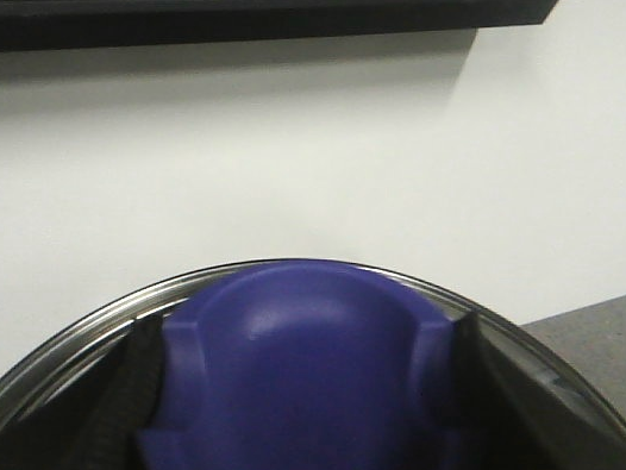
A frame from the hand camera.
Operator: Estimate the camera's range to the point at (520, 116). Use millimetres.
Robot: 493mm.
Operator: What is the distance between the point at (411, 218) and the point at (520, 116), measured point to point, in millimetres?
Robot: 128mm.
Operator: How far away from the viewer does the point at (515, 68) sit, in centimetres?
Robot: 47cm.
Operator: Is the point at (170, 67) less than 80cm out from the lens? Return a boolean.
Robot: True
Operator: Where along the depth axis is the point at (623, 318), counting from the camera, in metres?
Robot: 0.60m.
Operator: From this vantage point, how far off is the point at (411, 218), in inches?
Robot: 19in.
